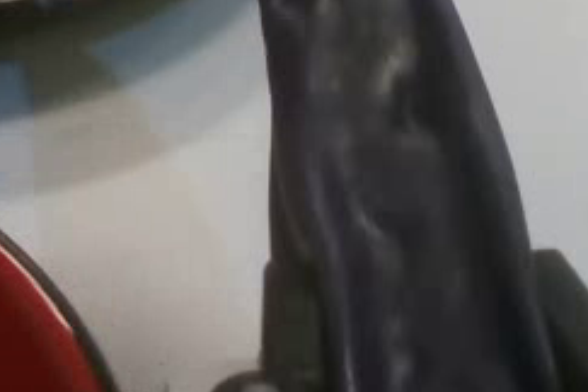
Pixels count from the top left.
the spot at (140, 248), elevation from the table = 0.0 centimetres
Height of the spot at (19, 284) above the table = 3.6 centimetres
